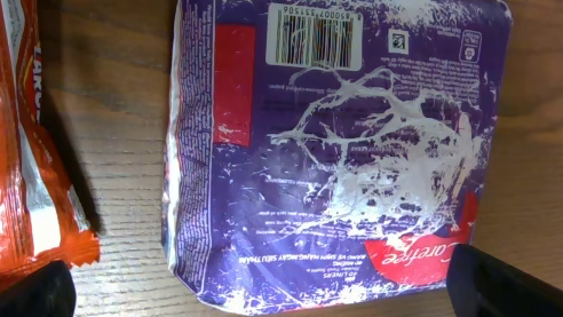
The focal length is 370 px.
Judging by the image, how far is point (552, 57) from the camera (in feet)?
0.802

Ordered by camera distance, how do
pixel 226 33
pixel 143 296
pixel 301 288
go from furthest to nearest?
pixel 143 296 → pixel 301 288 → pixel 226 33

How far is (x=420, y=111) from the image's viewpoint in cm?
13.3

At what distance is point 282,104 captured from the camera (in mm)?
119

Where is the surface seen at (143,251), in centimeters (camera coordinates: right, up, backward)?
(-6.5, -4.3, -17.0)

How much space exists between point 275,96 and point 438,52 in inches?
2.52

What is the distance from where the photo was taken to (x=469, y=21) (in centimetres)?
14.1

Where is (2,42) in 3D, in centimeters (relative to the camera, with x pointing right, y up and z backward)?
(-8.4, 3.5, -10.4)

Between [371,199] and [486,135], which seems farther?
[486,135]

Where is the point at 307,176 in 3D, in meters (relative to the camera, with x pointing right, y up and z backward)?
(0.008, -0.006, -0.124)

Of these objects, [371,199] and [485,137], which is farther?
[485,137]

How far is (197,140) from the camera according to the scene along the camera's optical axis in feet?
0.414

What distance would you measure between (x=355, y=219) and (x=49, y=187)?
0.109m

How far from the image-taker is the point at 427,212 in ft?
0.471

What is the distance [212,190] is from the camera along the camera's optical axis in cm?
12.5

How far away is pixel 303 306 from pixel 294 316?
0.251 ft

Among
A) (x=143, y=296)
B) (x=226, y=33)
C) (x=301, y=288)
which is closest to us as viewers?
(x=226, y=33)

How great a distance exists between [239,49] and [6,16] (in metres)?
0.071

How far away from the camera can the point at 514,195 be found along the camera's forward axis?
26.1 centimetres

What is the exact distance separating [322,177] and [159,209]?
84 millimetres

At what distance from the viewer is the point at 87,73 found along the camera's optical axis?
0.469 feet

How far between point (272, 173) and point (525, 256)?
0.248m
